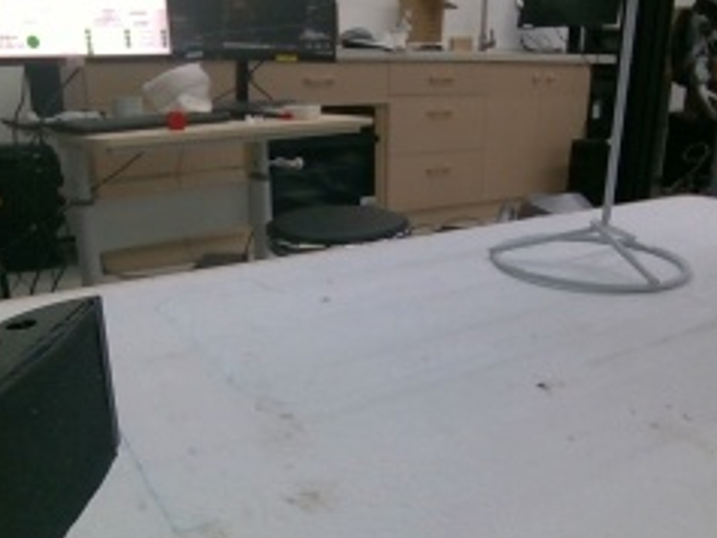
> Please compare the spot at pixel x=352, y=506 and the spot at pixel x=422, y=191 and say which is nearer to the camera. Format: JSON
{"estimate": "spot at pixel x=352, y=506"}
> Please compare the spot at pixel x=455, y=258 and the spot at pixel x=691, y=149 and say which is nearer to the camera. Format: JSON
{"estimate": "spot at pixel x=455, y=258"}
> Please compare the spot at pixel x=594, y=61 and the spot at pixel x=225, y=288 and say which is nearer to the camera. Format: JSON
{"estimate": "spot at pixel x=225, y=288"}
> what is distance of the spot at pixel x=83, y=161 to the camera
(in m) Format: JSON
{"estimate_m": 1.47}
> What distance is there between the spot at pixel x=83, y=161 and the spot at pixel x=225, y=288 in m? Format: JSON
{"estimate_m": 1.16}
